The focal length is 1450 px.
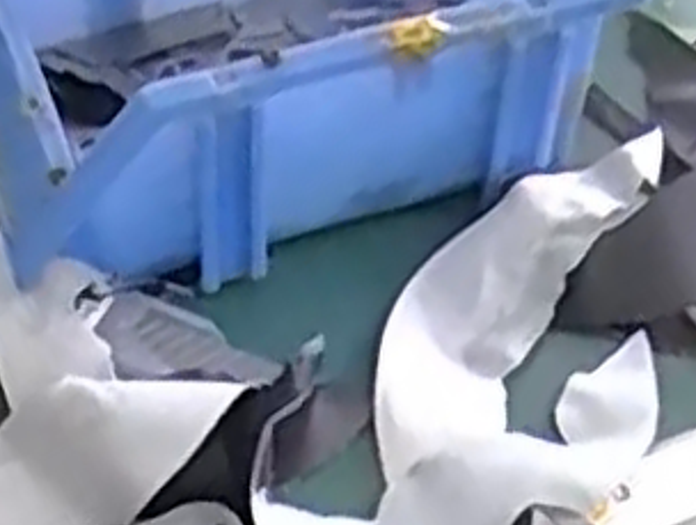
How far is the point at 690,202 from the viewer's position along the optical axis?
416mm

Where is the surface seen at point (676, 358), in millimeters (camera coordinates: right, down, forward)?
(90, 26, 403)

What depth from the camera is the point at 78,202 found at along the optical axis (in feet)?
1.205

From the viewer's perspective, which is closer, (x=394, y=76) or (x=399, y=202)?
(x=394, y=76)

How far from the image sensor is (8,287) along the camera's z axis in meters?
0.386

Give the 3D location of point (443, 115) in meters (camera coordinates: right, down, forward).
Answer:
(0.027, -0.041, 0.409)

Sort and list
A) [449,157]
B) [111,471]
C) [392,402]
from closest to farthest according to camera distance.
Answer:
[111,471], [392,402], [449,157]

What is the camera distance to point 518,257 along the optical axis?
412mm

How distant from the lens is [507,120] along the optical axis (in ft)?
1.339

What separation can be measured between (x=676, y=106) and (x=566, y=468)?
0.157m

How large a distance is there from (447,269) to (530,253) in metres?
0.024

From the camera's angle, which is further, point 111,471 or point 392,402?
point 392,402

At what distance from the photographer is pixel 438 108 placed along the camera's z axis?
405 mm

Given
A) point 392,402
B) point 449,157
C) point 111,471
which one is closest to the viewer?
point 111,471

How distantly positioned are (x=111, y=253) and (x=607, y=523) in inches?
5.71

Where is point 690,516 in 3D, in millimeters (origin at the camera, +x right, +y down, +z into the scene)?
(83, 62, 361)

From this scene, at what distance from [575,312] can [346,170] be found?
75 millimetres

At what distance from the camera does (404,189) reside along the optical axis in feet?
1.409

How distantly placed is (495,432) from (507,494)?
0.028 metres

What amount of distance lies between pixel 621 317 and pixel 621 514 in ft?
0.230

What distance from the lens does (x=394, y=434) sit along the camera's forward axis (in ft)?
1.250

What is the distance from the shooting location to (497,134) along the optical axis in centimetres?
41.2
